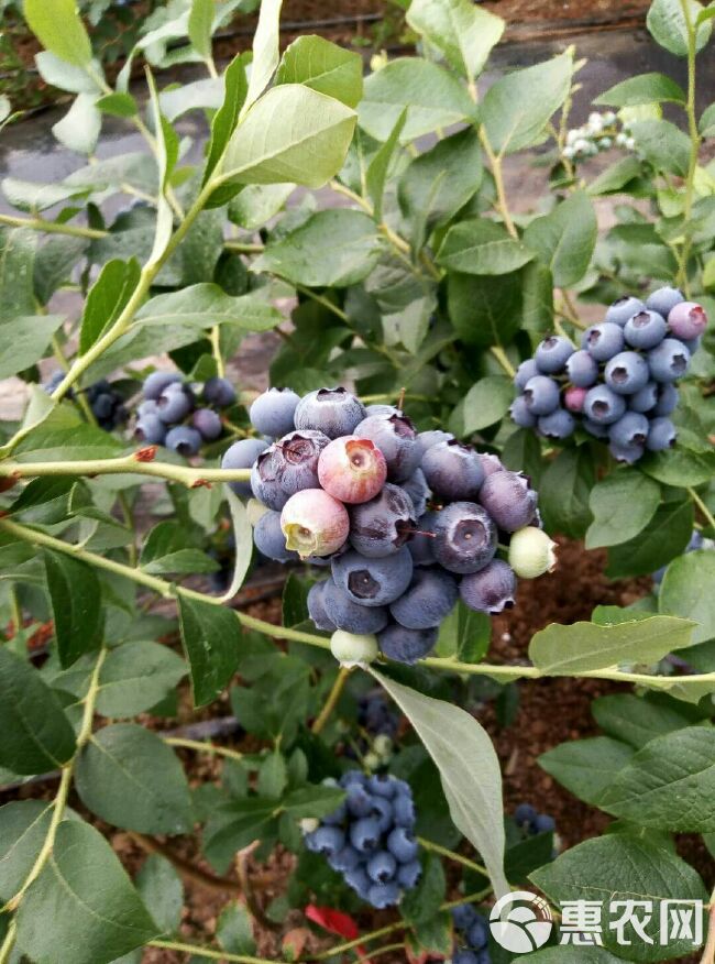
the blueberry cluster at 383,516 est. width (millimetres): 67
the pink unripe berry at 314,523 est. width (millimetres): 14
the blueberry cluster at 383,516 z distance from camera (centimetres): 19.9
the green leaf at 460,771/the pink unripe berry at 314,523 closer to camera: pink unripe berry
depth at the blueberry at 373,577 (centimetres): 20.7
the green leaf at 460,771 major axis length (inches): 2.3
